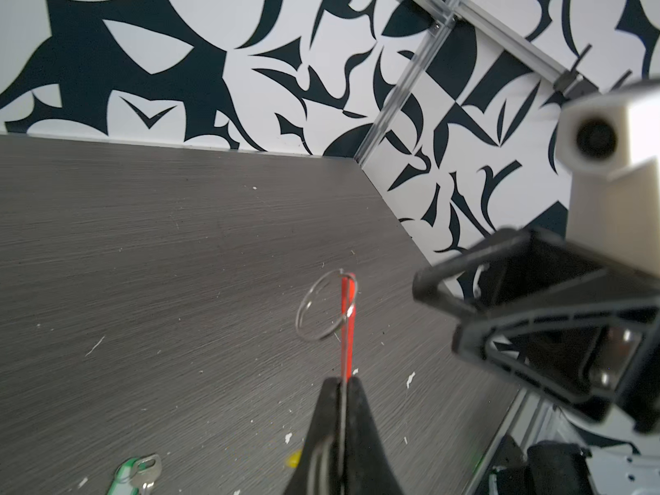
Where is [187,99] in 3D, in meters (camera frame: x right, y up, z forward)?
(-0.272, 0.265, 0.529)

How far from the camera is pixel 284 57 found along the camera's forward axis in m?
0.56

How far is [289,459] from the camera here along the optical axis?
0.34 metres

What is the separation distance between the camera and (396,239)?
2.386 ft

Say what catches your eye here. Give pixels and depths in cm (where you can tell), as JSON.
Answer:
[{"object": "keyring", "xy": [346, 325]}, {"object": "small ring", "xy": [302, 315]}, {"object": "tabletop", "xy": [104, 257], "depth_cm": 37.6}]

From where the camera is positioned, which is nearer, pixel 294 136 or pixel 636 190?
pixel 636 190

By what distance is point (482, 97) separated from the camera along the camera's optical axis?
64.4cm

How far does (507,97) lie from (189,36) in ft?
2.15

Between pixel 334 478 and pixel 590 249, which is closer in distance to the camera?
pixel 334 478

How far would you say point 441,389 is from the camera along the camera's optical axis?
0.51 metres

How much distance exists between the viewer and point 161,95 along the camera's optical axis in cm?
50.2

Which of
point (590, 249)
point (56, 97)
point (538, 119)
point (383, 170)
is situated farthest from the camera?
point (383, 170)

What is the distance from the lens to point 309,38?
0.56m

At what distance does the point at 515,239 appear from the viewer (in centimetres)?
16.2

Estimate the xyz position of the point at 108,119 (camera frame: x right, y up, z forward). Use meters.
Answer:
(-0.387, 0.210, 0.490)

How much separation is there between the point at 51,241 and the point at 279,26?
0.48 m

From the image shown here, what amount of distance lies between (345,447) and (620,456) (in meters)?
0.48

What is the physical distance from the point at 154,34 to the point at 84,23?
0.09 m
